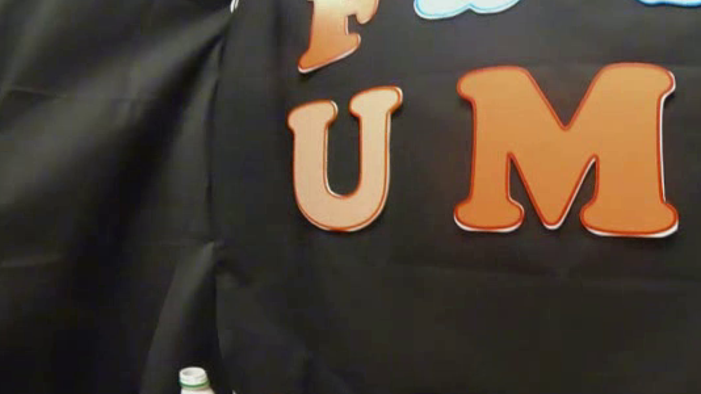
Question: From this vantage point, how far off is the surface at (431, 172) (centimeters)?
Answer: Looking through the camera, the surface at (431, 172) is about 71.9 cm away.

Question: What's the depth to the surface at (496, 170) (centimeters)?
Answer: The z-distance from the camera to the surface at (496, 170) is 64.9 cm.

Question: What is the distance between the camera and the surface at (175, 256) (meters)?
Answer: The estimated depth of the surface at (175, 256) from the camera is 0.987 m.

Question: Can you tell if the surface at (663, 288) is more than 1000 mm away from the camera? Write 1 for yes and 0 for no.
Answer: 0

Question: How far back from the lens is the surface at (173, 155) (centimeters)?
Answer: The z-distance from the camera to the surface at (173, 155) is 101.4 cm.

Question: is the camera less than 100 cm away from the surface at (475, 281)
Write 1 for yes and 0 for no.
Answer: 1

